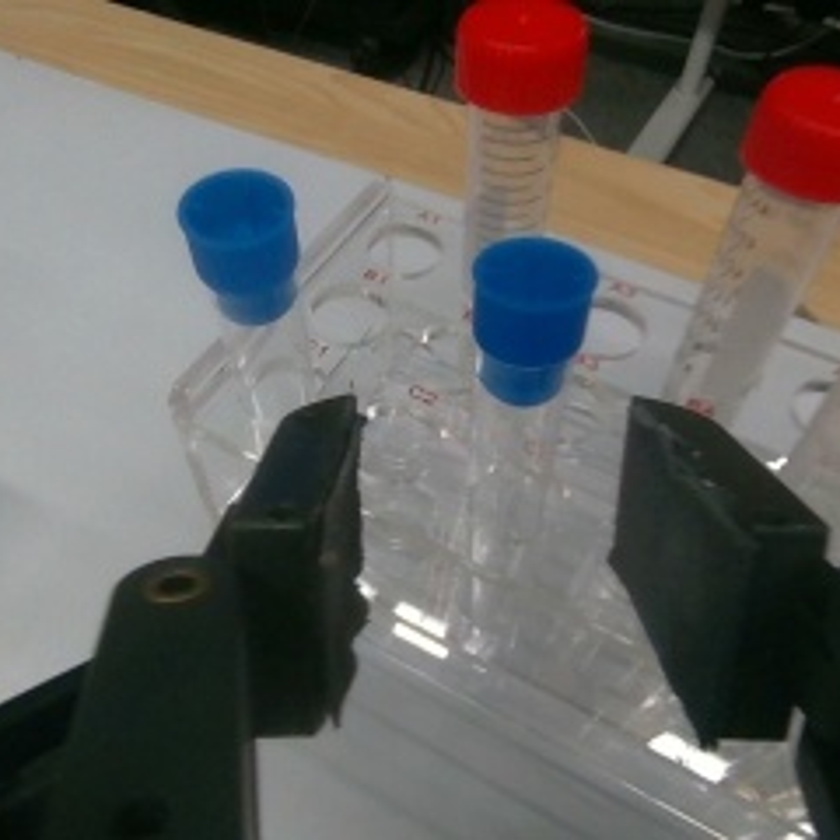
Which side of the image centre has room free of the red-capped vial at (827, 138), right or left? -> left
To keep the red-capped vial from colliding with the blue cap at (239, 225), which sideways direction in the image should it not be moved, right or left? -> left
